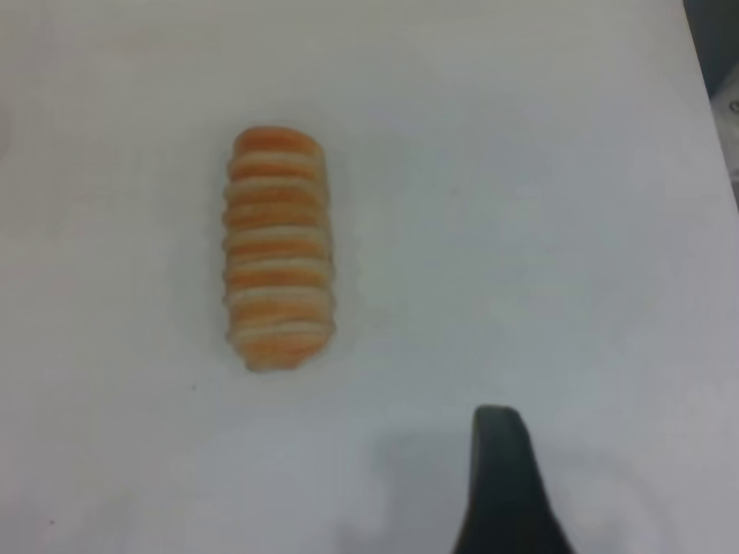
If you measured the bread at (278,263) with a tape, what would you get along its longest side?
14 cm, roughly.
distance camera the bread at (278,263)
That's 39 cm.
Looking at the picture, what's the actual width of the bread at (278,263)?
6 cm
